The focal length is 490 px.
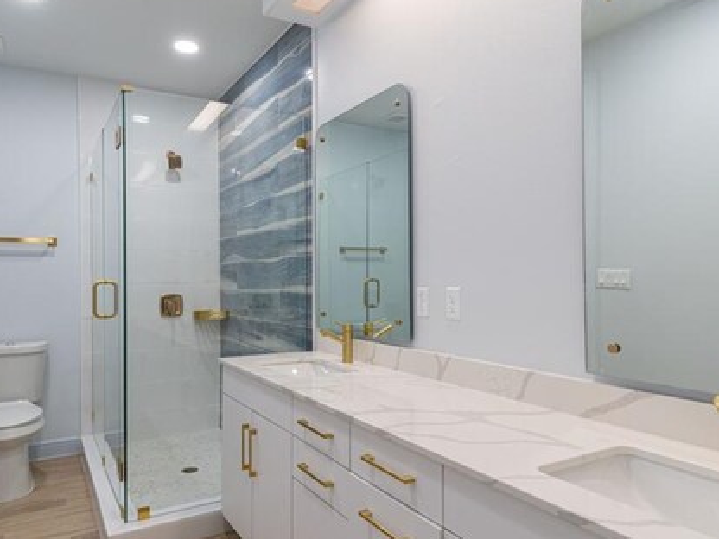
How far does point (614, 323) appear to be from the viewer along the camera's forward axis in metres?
1.27

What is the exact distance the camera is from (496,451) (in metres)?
1.05

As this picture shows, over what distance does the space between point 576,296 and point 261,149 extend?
82.1 inches

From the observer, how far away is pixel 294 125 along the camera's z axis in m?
2.72

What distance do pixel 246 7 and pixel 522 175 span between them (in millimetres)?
1885

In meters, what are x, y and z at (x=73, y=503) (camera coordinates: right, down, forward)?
(-1.57, 1.29, 2.56)

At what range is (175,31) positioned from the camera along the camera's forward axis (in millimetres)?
2766

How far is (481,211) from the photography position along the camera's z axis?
164 cm

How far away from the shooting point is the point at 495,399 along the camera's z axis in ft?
4.89

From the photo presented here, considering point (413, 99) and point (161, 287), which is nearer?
point (413, 99)

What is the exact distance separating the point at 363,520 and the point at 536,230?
93 centimetres

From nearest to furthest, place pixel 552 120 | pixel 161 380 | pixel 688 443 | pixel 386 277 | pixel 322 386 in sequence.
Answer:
pixel 688 443 < pixel 552 120 < pixel 322 386 < pixel 386 277 < pixel 161 380

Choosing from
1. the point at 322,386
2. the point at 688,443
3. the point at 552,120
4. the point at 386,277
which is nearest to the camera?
the point at 688,443

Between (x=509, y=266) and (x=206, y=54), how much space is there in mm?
2503

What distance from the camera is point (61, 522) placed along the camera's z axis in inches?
92.6

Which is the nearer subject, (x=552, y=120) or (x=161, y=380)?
(x=552, y=120)

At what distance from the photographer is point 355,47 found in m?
2.28

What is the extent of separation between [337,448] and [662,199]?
102cm

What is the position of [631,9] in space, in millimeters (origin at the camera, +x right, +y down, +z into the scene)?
(645, -621, 1239)

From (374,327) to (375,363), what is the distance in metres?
0.15

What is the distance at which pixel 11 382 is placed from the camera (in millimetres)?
2929

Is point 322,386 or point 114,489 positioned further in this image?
point 114,489

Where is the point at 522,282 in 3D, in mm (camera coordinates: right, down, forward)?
(479, 39, 1506)
